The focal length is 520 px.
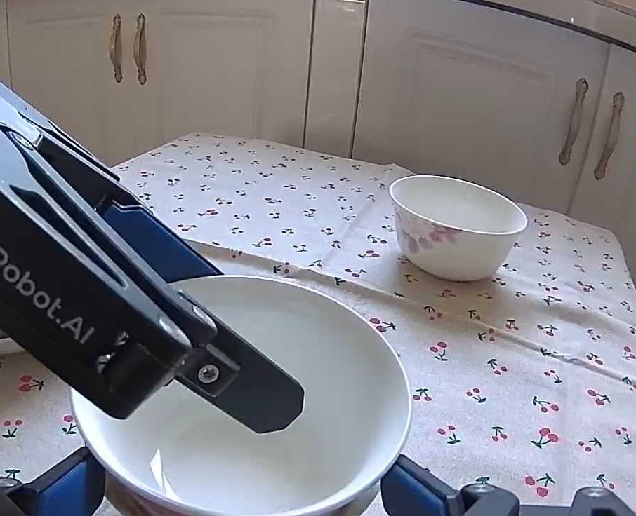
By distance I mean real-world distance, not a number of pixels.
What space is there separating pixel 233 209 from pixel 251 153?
171 mm

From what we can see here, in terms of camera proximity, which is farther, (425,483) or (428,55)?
(428,55)

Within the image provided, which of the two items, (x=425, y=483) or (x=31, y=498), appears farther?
(x=425, y=483)

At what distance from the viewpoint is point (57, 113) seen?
1055 millimetres

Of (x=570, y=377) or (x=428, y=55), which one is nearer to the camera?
(x=570, y=377)

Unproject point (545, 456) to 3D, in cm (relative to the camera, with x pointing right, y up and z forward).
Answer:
(12.3, -9.9, 24.3)

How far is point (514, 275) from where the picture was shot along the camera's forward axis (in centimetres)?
42.3

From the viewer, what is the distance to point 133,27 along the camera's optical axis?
0.907 m

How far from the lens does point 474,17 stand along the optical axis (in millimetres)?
718

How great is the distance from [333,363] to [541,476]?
139mm

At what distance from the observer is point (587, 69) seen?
69.0 centimetres

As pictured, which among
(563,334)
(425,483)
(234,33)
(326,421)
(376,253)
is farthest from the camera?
(234,33)

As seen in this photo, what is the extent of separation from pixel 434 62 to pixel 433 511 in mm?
781

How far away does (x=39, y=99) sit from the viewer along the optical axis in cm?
105.5

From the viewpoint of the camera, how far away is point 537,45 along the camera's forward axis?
0.704 meters

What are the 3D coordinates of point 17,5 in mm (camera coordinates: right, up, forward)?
(-650, 612, 956)

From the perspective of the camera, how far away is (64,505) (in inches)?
3.70

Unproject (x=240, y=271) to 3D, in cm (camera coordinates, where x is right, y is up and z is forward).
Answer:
(-5.6, -1.0, 37.5)

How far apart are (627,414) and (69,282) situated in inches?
12.76

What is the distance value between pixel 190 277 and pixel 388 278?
0.222m

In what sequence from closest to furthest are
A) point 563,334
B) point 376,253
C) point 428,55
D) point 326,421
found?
point 326,421
point 563,334
point 376,253
point 428,55

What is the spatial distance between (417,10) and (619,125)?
353mm

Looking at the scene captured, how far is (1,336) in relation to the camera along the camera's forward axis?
0.235 meters
